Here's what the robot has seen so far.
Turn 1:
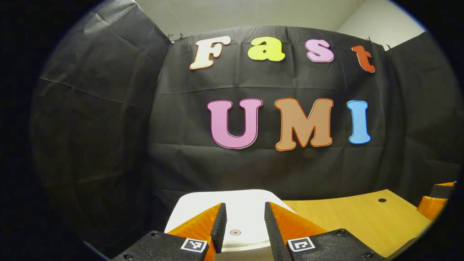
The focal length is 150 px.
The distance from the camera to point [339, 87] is 25.1 in.
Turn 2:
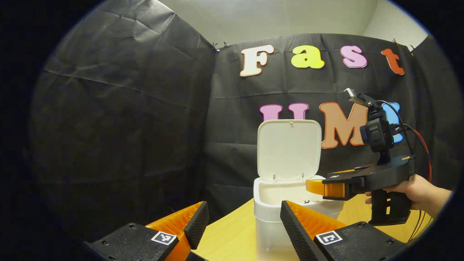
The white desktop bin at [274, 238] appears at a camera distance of 8.2 in.
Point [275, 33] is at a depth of 38.2 in.
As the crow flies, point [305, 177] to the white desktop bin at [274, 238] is 9.0 in.
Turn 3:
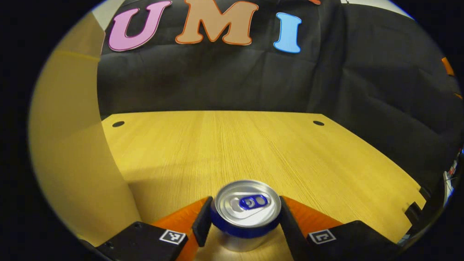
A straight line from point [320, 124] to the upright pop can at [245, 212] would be 22.8 in long.
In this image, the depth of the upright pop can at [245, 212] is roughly 4.1 in.
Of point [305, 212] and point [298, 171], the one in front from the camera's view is point [305, 212].
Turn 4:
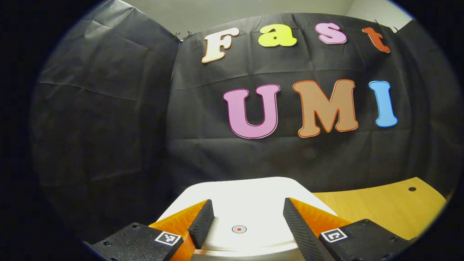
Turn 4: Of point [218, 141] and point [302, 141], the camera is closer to point [302, 141].
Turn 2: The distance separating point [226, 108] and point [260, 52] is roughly 22.2 in.
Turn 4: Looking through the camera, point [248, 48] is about 29.0 in away.
